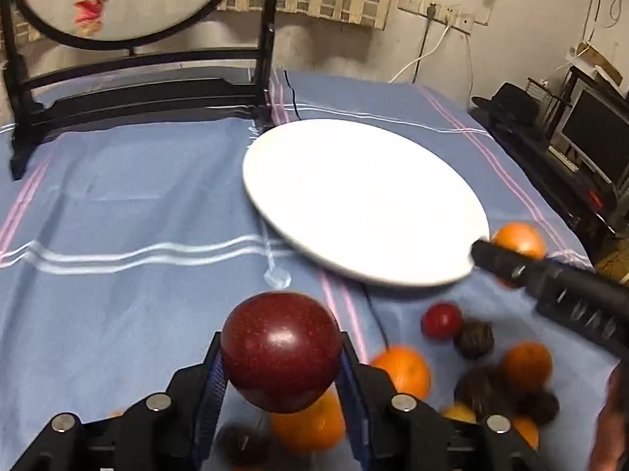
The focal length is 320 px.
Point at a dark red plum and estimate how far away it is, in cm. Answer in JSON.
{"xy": [281, 352], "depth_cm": 9.0}
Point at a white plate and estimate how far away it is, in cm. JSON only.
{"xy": [364, 199], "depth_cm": 32.4}
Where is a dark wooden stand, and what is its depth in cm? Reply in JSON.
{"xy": [137, 99], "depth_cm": 35.7}
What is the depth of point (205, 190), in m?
0.31
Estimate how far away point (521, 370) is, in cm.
18.3
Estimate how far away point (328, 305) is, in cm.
23.9
